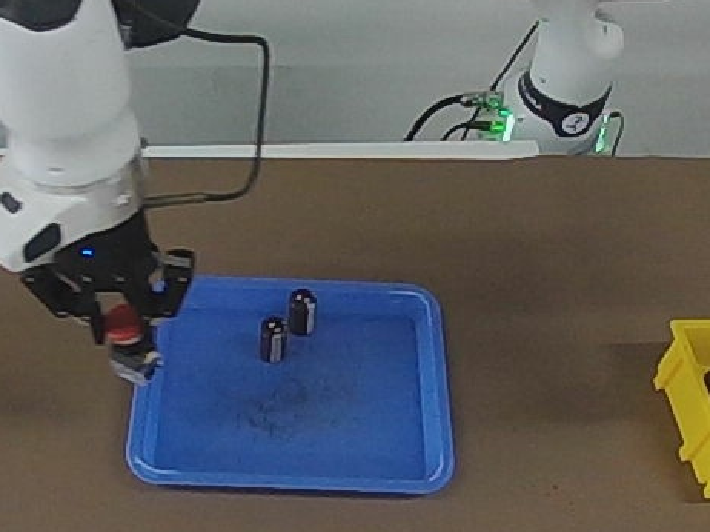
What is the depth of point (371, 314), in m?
1.098
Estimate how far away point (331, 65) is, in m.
1.900
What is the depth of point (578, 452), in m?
0.997
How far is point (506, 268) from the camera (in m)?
1.145
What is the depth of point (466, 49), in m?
1.870
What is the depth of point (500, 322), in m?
1.098
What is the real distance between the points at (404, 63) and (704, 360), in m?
1.088
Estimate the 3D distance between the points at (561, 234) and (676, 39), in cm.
96.3
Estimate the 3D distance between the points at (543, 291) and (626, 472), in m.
0.245
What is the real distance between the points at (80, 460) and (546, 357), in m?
0.529
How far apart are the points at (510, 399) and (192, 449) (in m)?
0.352
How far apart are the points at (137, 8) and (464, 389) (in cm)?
58.3
